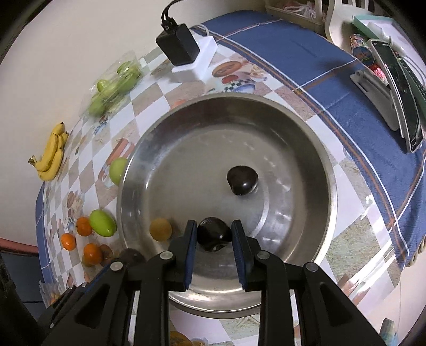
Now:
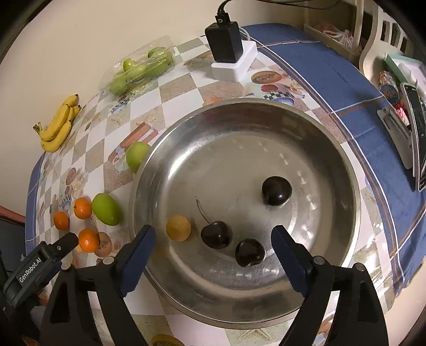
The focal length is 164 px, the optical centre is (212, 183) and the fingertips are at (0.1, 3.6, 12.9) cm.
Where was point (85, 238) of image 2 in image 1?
[89, 252]
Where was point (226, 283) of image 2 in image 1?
[212, 275]
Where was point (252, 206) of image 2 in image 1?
[223, 199]
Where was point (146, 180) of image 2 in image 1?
[127, 192]
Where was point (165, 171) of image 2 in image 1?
[142, 180]
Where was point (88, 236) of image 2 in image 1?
[92, 250]
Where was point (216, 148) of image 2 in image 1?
[184, 149]
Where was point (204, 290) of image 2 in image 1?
[193, 284]
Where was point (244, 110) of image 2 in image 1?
[202, 108]
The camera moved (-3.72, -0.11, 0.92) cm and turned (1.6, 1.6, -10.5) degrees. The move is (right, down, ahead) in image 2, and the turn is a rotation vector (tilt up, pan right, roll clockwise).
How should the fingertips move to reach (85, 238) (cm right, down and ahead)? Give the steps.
Same point in image 1: (89, 252)
Lens distortion: too large to triangulate
Depth by eye ≈ 17.1 cm
Right of the camera ≈ -18.2 cm
Down from the camera ≈ 8.0 cm
Offset = (right, down, depth) - fingertips = (-18.2, 8.0, 17.1) - (0.1, 3.6, 12.9) = (-18.3, 4.4, 4.2) cm
Between the fingers? no
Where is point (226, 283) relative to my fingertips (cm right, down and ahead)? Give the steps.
Same point in image 1: (212, 275)
Lens distortion: too large to triangulate
Depth by eye ≈ 14.2 cm
Right of the camera ≈ 1.4 cm
Down from the camera ≈ 10.0 cm
Offset = (right, down, depth) - fingertips = (1.4, 10.0, 14.2) - (0.1, 3.6, 12.9) = (1.3, 6.4, 1.3) cm
Between the fingers? no
